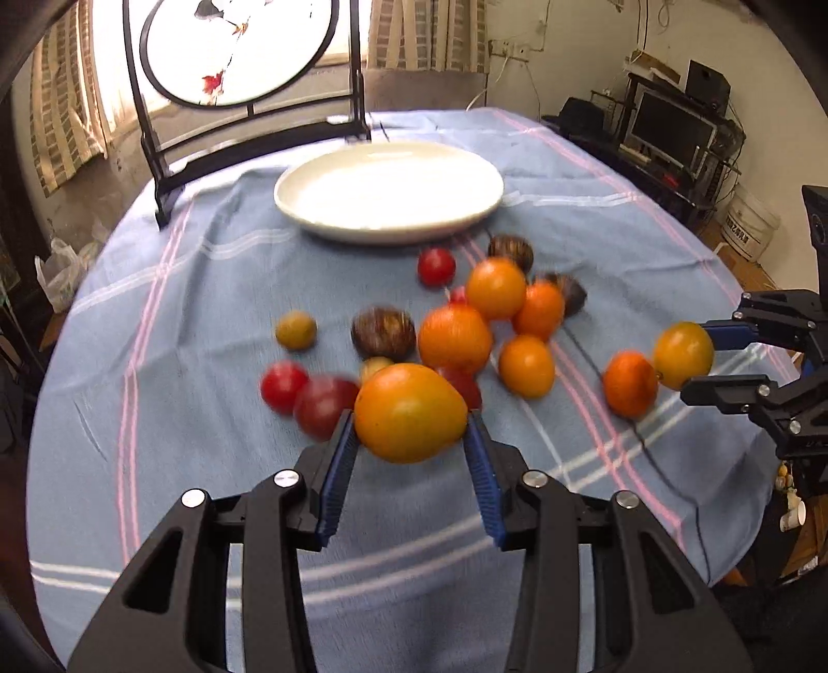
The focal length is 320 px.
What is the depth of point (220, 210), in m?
0.330
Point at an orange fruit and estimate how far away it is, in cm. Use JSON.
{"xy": [409, 412], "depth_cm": 10.1}
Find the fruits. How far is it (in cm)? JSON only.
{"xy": [495, 291], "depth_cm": 18.3}
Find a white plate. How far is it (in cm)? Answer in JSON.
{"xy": [388, 194], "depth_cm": 34.0}
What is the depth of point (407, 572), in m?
0.127
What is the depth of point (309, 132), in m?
0.412
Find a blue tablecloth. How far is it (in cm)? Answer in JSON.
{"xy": [207, 290], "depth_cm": 24.7}
